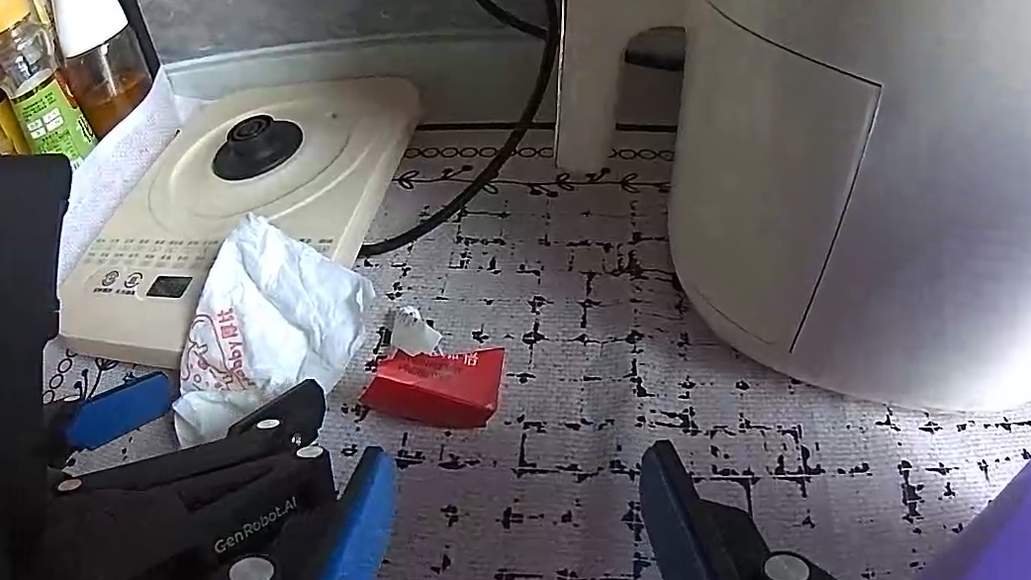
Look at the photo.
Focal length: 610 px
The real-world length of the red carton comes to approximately 50 mm.
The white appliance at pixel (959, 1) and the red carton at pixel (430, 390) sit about 200 mm from each other.
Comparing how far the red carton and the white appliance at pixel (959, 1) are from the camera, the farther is the red carton.
